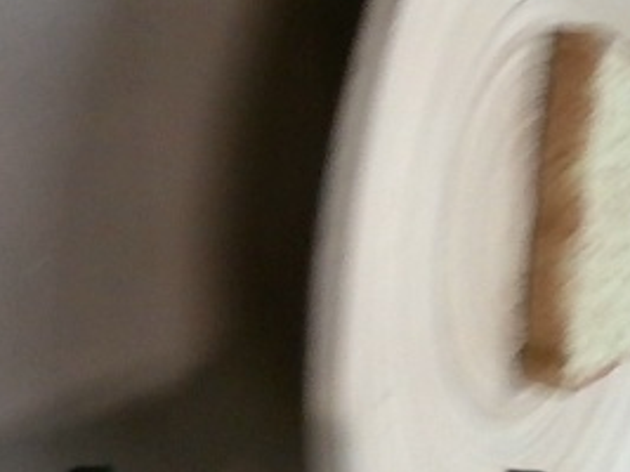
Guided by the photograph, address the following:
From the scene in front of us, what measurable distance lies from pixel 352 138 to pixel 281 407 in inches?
3.45

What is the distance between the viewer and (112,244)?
17.6 centimetres

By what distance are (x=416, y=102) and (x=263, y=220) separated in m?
0.048

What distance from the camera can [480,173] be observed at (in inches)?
10.42

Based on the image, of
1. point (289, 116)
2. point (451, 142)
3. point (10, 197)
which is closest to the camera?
point (10, 197)

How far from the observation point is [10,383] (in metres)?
0.163

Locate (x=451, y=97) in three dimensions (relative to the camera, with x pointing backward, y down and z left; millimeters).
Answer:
(-240, -37, -36)

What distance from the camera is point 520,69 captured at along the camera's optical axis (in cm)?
27.5

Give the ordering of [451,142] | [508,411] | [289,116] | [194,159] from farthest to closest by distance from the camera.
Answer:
[508,411] > [451,142] > [289,116] > [194,159]

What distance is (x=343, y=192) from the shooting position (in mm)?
165

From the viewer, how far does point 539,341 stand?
297 mm

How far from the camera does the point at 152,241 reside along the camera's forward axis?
0.605ft

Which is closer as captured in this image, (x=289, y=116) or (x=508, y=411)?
(x=289, y=116)

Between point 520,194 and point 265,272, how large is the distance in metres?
0.108

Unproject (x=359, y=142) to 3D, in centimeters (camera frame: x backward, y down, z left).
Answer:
(-16.4, -1.7, -0.8)

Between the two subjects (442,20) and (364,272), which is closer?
(364,272)

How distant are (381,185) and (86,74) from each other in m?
0.057

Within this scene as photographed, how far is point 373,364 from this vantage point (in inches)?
7.35

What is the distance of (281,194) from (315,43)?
0.037 metres

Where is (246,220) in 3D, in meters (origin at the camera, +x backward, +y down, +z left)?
(-0.206, -0.004, 0.015)

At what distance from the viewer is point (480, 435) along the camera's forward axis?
28.3 centimetres

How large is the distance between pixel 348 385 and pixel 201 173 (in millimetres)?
55

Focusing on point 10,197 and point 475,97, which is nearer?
point 10,197
